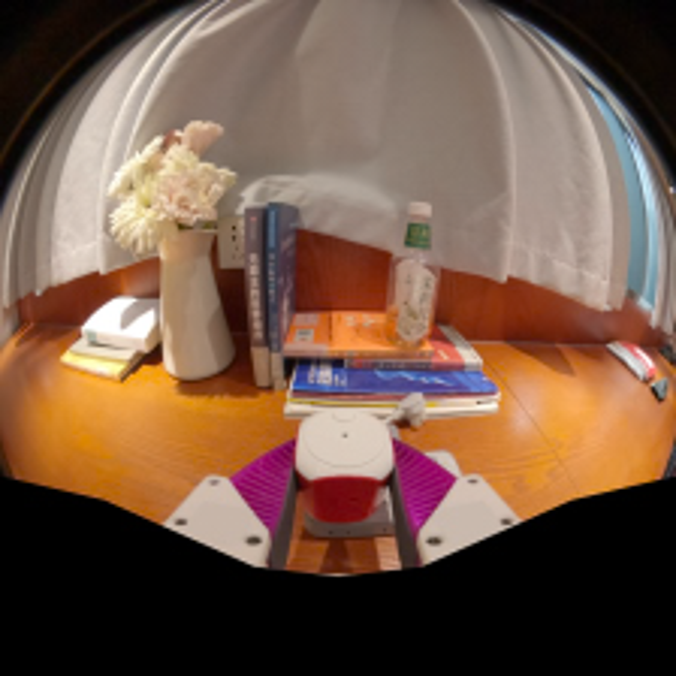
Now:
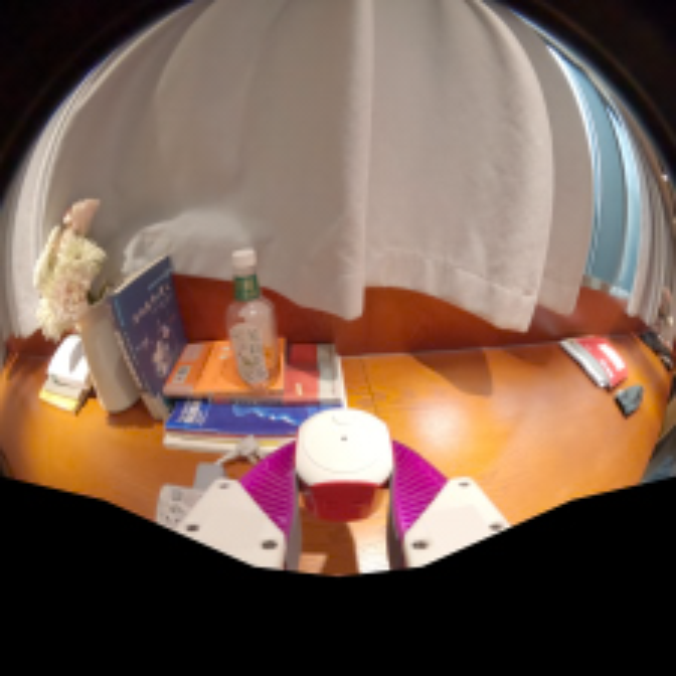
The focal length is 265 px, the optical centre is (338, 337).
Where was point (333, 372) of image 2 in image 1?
[464, 344]
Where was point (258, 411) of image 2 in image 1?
[406, 375]
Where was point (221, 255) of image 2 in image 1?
[362, 217]
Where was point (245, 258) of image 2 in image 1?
[422, 207]
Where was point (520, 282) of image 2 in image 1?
[599, 269]
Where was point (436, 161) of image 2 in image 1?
[532, 173]
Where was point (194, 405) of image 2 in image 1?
[323, 369]
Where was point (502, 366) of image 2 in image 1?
[575, 356]
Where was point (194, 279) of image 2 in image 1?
[322, 239]
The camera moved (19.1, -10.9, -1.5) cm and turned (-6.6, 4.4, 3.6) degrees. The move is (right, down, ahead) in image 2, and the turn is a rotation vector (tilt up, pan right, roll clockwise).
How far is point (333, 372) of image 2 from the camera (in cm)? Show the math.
Same point in image 1: (464, 344)
Lens distortion: too large to triangulate
Depth by eye ≈ 44.5 cm
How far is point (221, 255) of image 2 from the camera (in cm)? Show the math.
Same point in image 1: (362, 217)
Lens distortion: too large to triangulate
Depth by eye ≈ 40.0 cm
